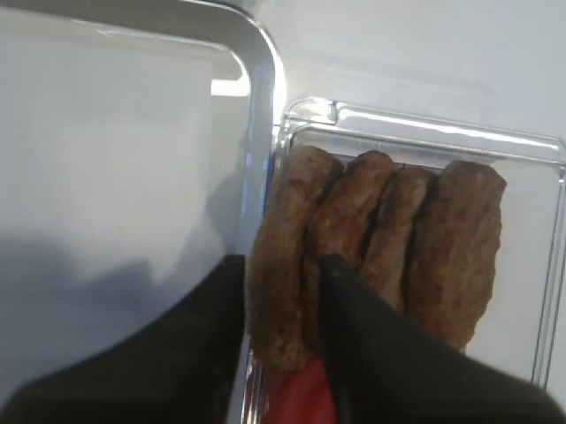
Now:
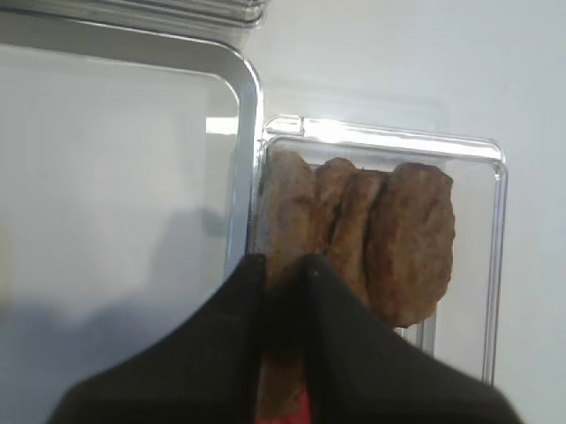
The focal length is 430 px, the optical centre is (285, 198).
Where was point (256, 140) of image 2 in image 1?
[274, 125]
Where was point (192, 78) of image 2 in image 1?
[195, 47]
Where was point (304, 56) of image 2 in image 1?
[331, 25]
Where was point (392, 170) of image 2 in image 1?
[438, 167]
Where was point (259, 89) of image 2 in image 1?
[278, 63]
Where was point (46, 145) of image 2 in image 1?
[13, 125]
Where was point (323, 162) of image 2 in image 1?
[356, 155]
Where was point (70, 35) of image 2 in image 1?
out of view
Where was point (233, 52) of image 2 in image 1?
[246, 18]
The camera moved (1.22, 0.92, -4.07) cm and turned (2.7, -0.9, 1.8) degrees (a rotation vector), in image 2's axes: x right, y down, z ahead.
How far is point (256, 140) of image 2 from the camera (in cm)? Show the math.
Match in image 1: (274, 125)
Lens distortion: small
Without the rotation = (274, 125) rotated by (-2.7, 0.9, -1.8) degrees = (279, 146)
Shift in x = 279 - 256 = 23 px
Pixels from centre = 279 - 285 = -6 px
Depth = (focal length * move right - pixels from centre * move ahead) / shift = (430 * 1.22 - (-6) * (-4.07)) / 23 = (524.6 - 24.42) / 23 = 500.18 / 23 = 21.7 cm
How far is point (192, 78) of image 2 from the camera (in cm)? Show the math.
Match in image 1: (195, 47)
Lens distortion: small
Without the rotation = (195, 47) rotated by (-2.7, 0.9, -1.8) degrees = (199, 73)
Shift in x = 199 - 192 = 7 px, too small to triangulate
Depth by eye: about 24.6 cm
